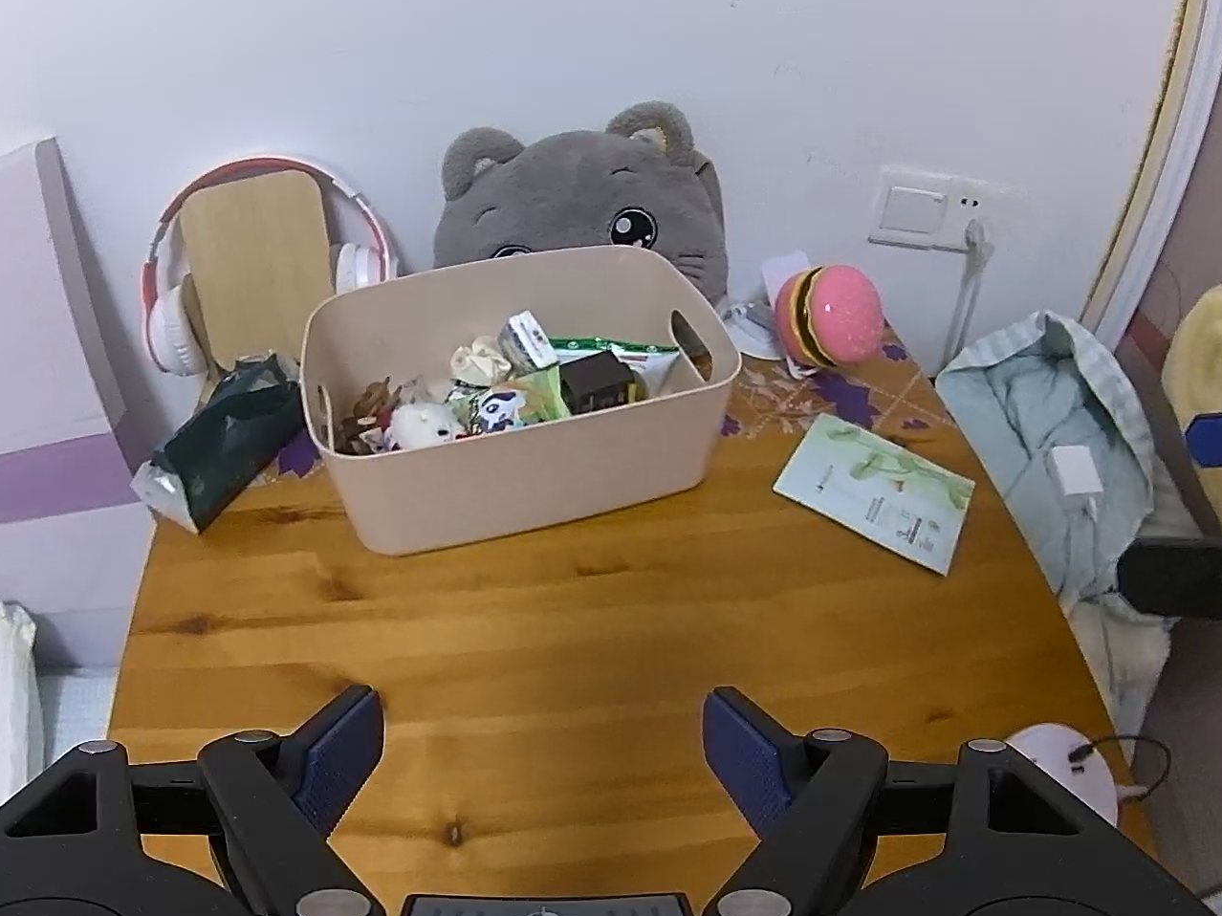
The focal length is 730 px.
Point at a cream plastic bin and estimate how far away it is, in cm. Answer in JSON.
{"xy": [480, 488], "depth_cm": 45.5}
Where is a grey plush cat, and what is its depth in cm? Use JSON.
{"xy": [634, 182], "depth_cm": 54.0}
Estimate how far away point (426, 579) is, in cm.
49.7
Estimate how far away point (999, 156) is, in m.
0.580
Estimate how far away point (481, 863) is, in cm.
37.3
